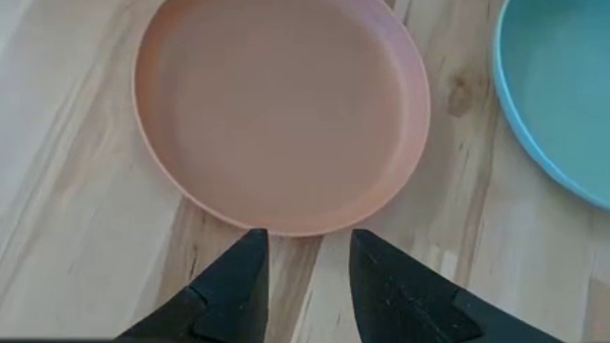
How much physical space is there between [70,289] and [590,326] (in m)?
0.327

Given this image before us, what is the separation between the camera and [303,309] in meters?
0.272

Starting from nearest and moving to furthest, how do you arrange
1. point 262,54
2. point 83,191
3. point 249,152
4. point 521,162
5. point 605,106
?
point 83,191
point 249,152
point 262,54
point 521,162
point 605,106

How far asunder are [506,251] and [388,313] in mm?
263

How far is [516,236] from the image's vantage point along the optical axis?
1.047ft

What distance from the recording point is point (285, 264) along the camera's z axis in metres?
0.276

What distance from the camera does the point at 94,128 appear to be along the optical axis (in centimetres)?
26.9

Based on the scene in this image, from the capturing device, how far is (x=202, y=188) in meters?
0.275

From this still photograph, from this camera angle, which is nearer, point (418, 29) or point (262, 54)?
point (262, 54)

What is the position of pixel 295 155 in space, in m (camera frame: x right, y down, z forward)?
(-0.007, -0.010, 0.296)

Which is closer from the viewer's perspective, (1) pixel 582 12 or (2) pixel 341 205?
(2) pixel 341 205

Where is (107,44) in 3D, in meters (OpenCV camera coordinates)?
(-0.126, -0.081, 0.284)

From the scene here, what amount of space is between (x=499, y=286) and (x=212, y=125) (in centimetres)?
21.2

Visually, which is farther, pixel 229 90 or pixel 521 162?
pixel 521 162

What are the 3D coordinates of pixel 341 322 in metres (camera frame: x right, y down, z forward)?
(0.021, 0.090, 0.275)

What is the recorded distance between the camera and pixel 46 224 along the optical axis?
24.9 cm

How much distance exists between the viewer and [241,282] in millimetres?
75

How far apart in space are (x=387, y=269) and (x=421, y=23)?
0.301m

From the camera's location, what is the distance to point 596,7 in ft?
1.246

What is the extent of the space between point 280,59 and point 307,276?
144 millimetres

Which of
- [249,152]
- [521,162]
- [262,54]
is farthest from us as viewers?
[521,162]

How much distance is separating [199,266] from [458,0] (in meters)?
0.276

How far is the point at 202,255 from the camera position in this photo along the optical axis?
0.265 metres
